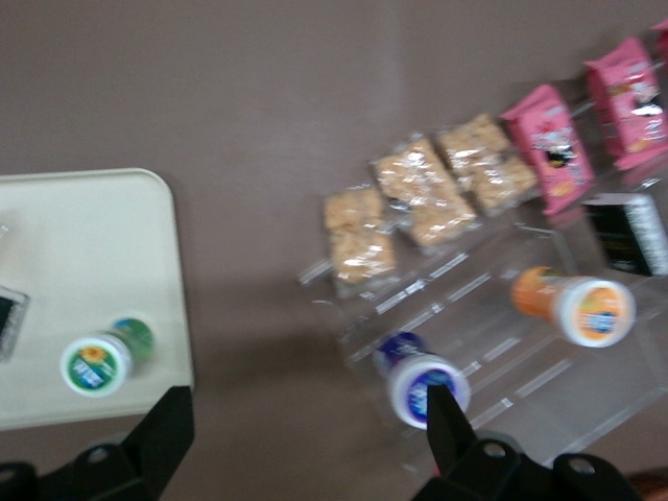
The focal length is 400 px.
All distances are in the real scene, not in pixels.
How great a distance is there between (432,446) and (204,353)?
1.230 ft

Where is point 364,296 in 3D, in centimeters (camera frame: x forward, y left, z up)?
(46.6, -3.0, -5.3)

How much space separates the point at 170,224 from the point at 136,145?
9.1 centimetres

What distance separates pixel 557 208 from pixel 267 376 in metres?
0.368

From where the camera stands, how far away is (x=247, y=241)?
44.8 centimetres

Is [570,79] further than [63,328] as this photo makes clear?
Yes

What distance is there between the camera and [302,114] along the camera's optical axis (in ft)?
1.444

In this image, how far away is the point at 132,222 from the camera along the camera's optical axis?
0.432 m

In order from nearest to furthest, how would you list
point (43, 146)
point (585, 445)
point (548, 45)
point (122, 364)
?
1. point (122, 364)
2. point (43, 146)
3. point (548, 45)
4. point (585, 445)

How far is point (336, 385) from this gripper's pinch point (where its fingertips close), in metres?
0.336

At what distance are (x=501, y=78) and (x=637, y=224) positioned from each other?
0.222m

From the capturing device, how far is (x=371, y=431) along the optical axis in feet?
1.585

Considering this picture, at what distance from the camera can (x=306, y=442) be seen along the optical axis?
0.476 meters

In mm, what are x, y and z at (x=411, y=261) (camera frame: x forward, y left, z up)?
(467, -85, -12)

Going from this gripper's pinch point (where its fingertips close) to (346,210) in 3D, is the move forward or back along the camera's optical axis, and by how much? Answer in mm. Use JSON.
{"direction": "forward", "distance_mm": 272}

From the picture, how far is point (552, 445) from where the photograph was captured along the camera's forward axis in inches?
20.15

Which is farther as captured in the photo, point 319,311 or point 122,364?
point 319,311

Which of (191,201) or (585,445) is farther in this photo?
(585,445)

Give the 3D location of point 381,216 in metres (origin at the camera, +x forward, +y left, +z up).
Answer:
(0.431, -0.046, 0.037)

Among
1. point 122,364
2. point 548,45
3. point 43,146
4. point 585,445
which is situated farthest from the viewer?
point 585,445

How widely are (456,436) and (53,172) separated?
47.5 cm

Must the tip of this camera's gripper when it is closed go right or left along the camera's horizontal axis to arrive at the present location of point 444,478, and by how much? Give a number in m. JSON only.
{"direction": "right", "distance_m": 0.031}

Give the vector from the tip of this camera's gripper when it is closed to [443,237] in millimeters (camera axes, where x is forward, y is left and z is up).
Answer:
(264, -118, 68)

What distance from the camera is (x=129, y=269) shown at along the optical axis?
43.6cm

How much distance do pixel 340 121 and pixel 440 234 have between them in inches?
6.52

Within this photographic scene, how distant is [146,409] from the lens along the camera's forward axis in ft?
1.482

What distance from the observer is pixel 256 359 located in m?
0.461
